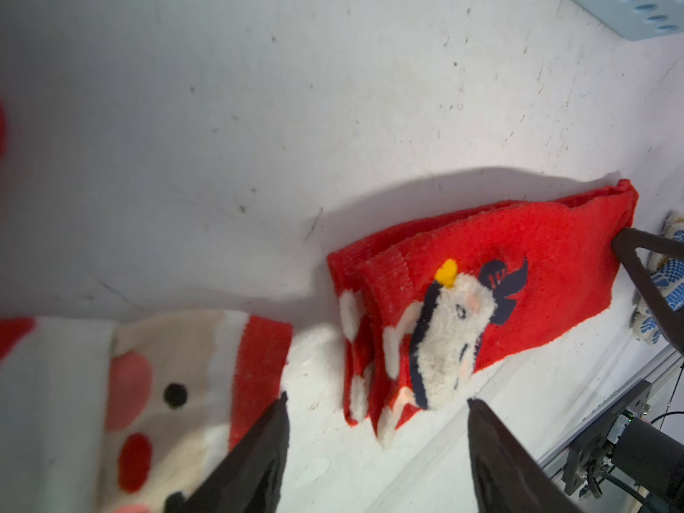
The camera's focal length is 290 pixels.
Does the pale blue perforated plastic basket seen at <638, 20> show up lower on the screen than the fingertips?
no
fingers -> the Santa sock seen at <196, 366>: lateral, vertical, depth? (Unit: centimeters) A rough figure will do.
left: 6, up: 2, forward: 0
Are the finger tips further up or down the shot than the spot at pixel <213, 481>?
up
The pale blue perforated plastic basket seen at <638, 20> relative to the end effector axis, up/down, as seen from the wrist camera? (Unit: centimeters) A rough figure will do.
up: 12
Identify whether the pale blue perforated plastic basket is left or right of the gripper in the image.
right
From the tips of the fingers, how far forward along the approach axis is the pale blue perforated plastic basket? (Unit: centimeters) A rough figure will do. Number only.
11
